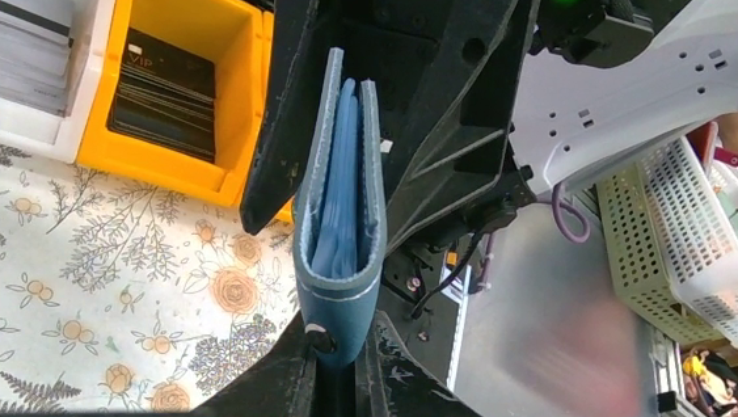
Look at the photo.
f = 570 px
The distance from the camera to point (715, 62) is 46.0 centimeters.
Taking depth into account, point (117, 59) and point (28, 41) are 10.1 centimeters apart.
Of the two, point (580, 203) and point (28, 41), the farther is point (580, 203).
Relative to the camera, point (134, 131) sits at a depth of 45.2 centimeters.
